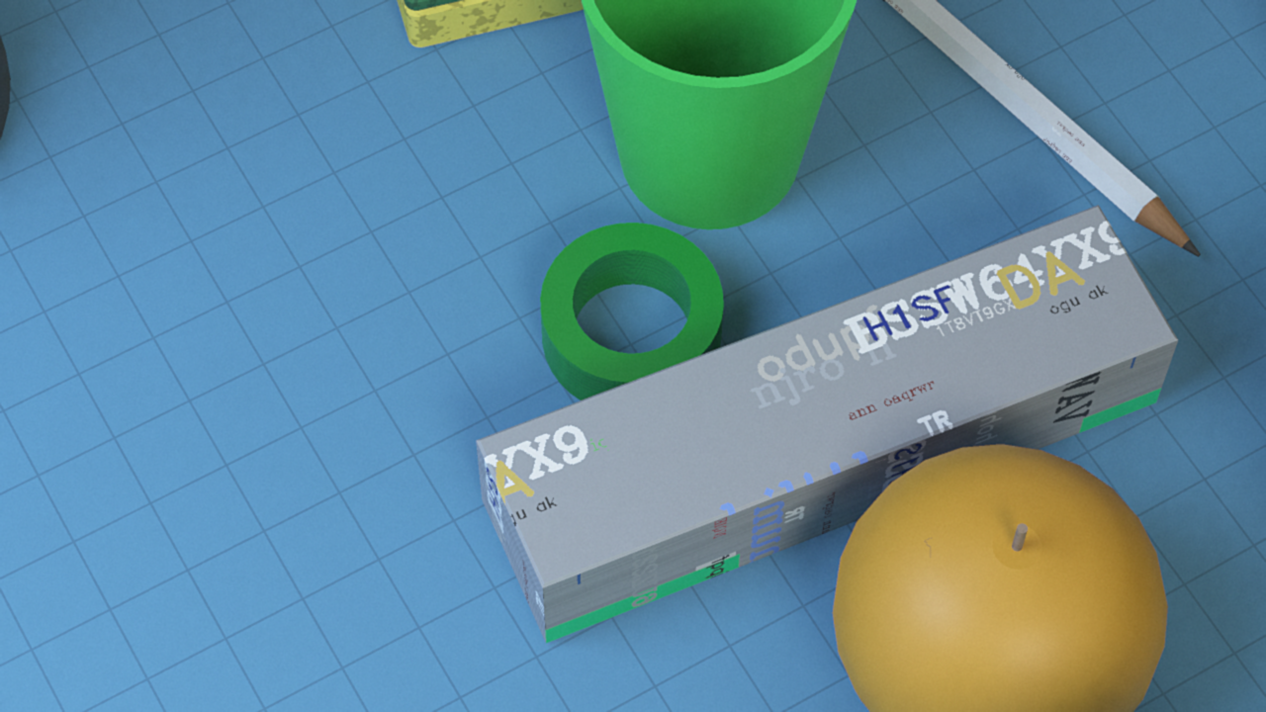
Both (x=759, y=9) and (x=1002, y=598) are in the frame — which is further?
(x=759, y=9)

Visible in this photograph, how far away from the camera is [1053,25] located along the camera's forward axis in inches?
33.45

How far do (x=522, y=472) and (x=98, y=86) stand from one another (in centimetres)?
19.3

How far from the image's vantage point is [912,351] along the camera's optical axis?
2.481ft

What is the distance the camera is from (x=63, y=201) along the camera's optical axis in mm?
820

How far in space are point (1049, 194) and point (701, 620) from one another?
0.538 feet

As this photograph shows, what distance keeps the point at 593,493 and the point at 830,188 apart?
0.136 m

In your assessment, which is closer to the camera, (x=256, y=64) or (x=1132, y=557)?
(x=1132, y=557)

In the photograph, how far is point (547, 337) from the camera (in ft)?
2.564

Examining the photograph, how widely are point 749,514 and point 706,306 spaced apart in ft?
0.229

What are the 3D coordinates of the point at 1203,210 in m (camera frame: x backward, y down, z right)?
(-0.820, -0.041, 0.161)

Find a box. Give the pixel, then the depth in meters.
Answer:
(819, 419), 0.747 meters

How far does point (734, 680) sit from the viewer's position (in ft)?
2.469

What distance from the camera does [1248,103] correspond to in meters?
0.837

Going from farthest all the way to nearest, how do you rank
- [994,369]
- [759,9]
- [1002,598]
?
1. [759,9]
2. [994,369]
3. [1002,598]

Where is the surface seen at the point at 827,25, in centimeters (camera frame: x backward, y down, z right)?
(-77.6, -8.8, 5.2)

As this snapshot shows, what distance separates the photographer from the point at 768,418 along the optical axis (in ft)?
2.450

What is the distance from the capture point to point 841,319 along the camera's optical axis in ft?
2.495
